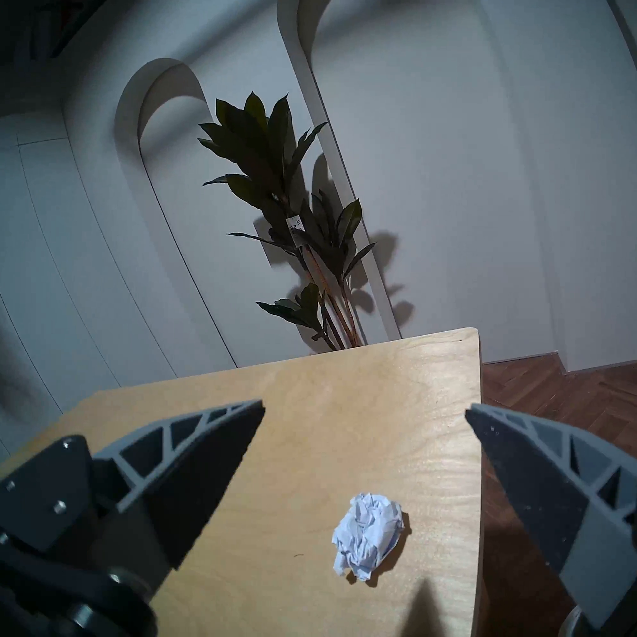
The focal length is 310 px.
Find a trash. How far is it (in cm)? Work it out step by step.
Pixel: (367, 540)
Edges: (339, 523), (391, 551)
Size in pixels = sqrt((391 - 339)^2 + (551 - 523)^2) = 59 px
Actual size ≈ 3.7 cm
Depth = focal length * actual size / size in pixels = 310 * 3.7 / 59 = 19.4 cm
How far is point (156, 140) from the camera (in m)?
1.73
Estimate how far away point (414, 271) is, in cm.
160.6
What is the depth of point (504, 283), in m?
1.49
